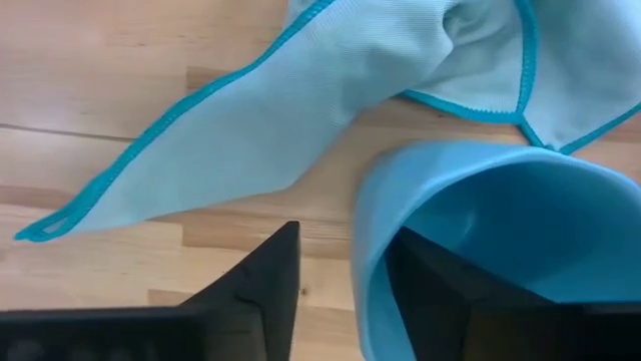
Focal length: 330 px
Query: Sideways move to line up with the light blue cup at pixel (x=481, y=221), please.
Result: Right 0.074 m
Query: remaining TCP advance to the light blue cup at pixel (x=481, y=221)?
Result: 0.056 m
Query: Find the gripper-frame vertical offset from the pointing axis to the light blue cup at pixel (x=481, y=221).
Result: Down 0.024 m
